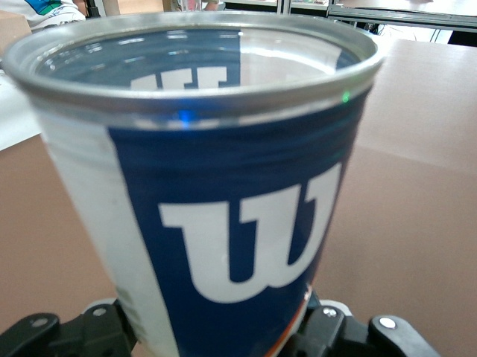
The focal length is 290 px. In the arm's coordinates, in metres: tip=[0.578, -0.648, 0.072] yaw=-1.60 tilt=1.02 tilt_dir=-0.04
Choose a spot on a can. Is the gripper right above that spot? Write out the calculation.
Can: at (199, 129)
Going straight down, the gripper lands at: (226, 346)
Gap right in the picture ≈ 0.002 m
Gap up in the picture ≈ -0.045 m, ignoring height (the point only appears above the landing spot because of the viewpoint)
Picture right, in the arm's axes = (cos(yaw), sin(yaw)) = (cos(-1.60), sin(-1.60)) = (-0.029, -1.000)
Picture up, in the arm's axes = (-sin(yaw), cos(yaw)) = (1.000, -0.029)
Move = gap right × picture right + gap up × picture up = 0.002 × (-0.029, -1.000) + (-0.045) × (1.000, -0.029) = (-0.045, -0.001) m
Target = tip + move = (0.578, -0.648) + (-0.045, -0.001) = (0.533, -0.649) m
Length of the move = √((-0.045)² + (-0.001)²) = 0.045 m
Lined up (within 0.02 m)? 0.045 ≥ 0.02, so no
